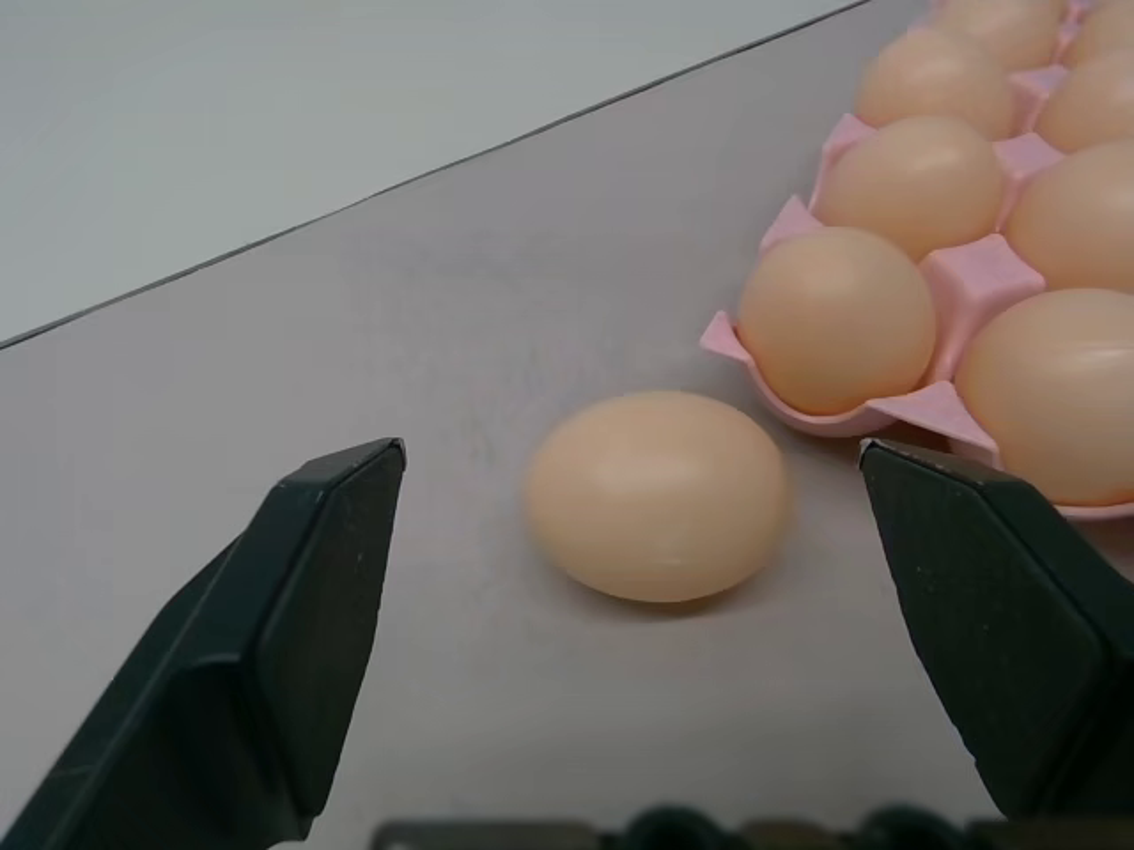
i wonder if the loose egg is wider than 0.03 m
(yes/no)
Yes.
